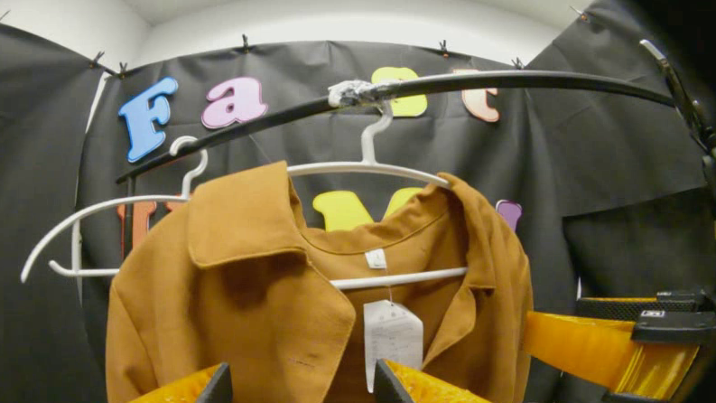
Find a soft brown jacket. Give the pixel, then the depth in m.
(271, 333), 0.149 m
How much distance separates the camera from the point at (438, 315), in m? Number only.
0.207
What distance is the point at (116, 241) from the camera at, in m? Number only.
0.645
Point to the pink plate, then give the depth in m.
not in view
